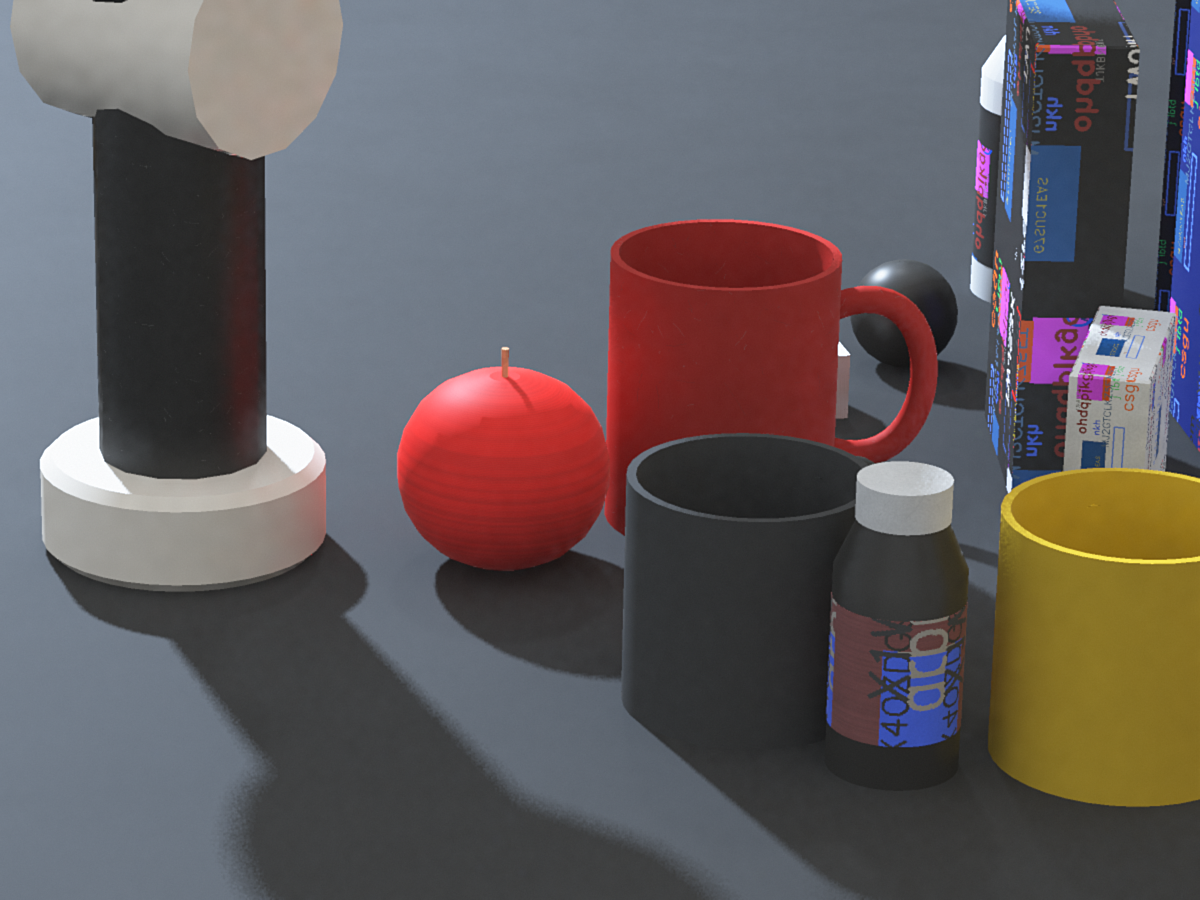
How far is the bottle at (897, 633) from me, looking through this camera in metres?

The depth is 1.32 m.

If I'm looking through this camera, how far away is the mug at (740, 341) in metres?

1.50 m.

Which is farther from the spot the photo was taken from, the surface at (207, 162) or the ball at (920, 292)?

The ball at (920, 292) is more distant.

Are the camera and the surface at (1042, 405) separated by more than 2.7 m? Return a boolean.

false

How far away does the surface at (727, 312) sit from the point where this was shot in metres?

Approximately 1.49 m.

Checking: how far is the surface at (613, 683) from my camera right now in metres?

Maybe 1.42 m.

Of the surface at (246, 242) and the surface at (534, 363), which is a longer way from the camera?

The surface at (534, 363), by depth.

camera to the surface at (583, 528) distance pls
(Unit: metres)

Somewhere near 1.49 m.

